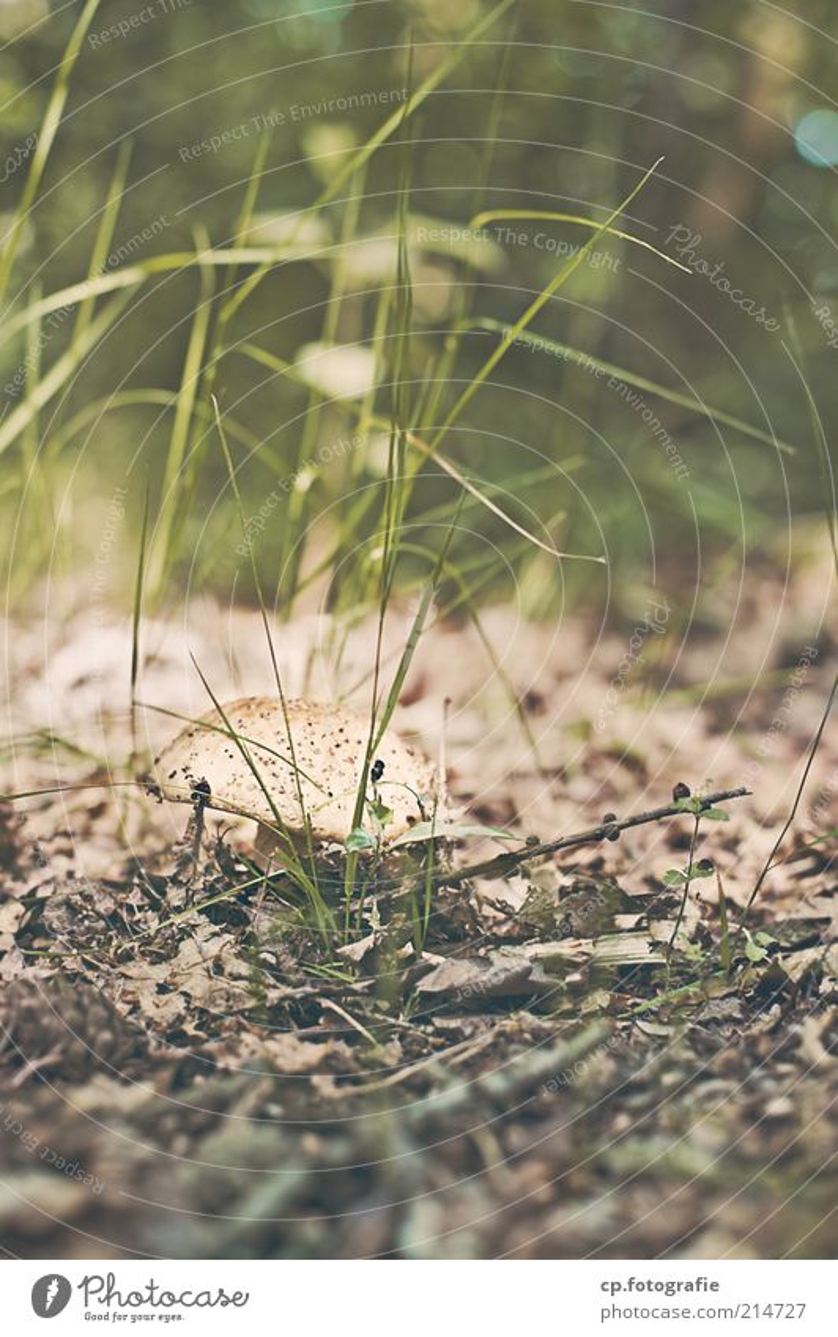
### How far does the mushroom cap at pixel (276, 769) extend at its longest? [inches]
Approximately 4.7 in.

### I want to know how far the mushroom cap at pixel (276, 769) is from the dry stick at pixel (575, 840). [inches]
Approximately 5.2 in.

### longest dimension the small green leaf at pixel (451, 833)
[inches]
Approximately 2.0 in.

